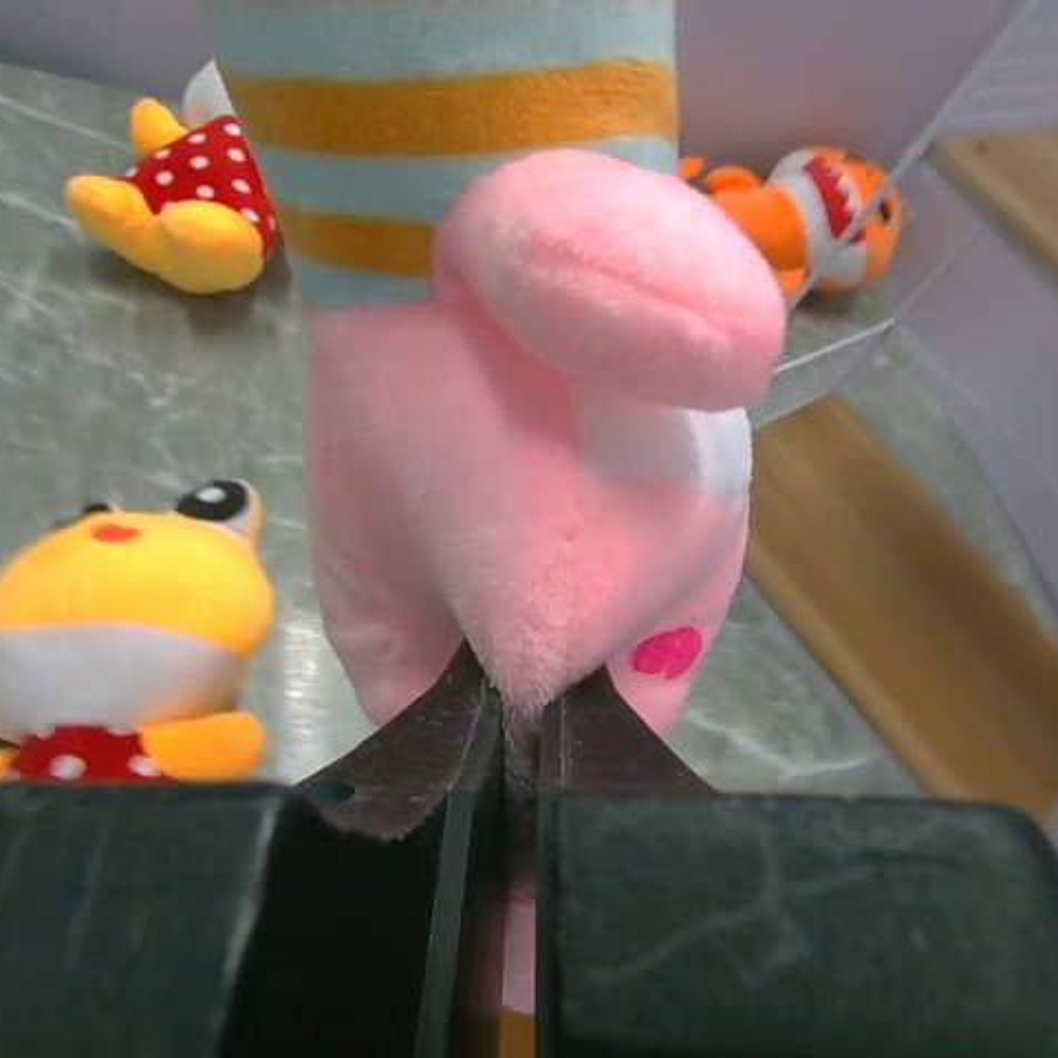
<question>If a robot sorting these two by position mixed up its rule and ordered them right-to-left instead of left-to-right, which comes first, the yellow toy @ x=115, y=638 or the pink plush @ x=527, y=435?
1: the pink plush
2: the yellow toy</question>
<answer>1: the pink plush</answer>
<question>As a diptych made by cutting this image in two, which panel shows the yellow toy @ x=115, y=638, left or right?
1: right
2: left</question>
<answer>2: left</answer>
<question>A curtain is raised over the photo from its bottom edge. Which of the yellow toy @ x=115, y=638 or the pink plush @ x=527, y=435 gets covered first?
1: the yellow toy
2: the pink plush</question>
<answer>1: the yellow toy</answer>
